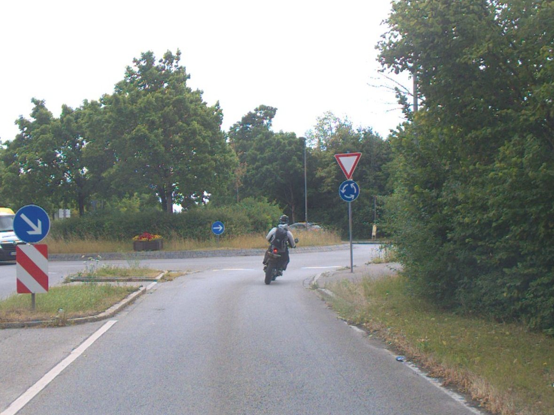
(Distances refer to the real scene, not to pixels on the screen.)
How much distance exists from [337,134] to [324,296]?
168 feet

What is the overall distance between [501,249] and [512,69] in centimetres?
255

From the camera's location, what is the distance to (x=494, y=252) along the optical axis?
40.1 ft

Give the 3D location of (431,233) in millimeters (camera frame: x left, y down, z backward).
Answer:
(-2740, 443, -13627)

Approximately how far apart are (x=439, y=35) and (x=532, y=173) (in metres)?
2.44

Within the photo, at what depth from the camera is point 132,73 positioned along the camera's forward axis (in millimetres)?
39301

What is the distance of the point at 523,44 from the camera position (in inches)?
403

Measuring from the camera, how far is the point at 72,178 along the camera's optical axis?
42824 millimetres

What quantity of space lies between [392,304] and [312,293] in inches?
148

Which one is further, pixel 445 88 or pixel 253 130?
pixel 253 130

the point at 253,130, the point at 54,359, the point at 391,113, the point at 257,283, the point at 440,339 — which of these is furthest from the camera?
the point at 253,130

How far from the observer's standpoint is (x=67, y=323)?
11.2 m

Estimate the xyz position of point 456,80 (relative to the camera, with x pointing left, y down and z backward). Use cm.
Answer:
(-260, -176, -1121)

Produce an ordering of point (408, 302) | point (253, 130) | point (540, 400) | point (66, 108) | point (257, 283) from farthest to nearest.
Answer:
point (253, 130) > point (66, 108) > point (257, 283) > point (408, 302) > point (540, 400)

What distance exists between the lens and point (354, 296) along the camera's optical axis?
593 inches

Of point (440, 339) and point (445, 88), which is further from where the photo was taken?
point (445, 88)

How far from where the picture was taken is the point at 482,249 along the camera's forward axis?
12.1 meters

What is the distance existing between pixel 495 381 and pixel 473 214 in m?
4.72

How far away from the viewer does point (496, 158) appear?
11101mm

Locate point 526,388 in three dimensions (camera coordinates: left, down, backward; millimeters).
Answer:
(-2320, 1601, -7133)

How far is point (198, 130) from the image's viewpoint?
118 ft

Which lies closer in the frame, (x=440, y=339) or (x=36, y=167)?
(x=440, y=339)

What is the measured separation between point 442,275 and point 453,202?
118 centimetres
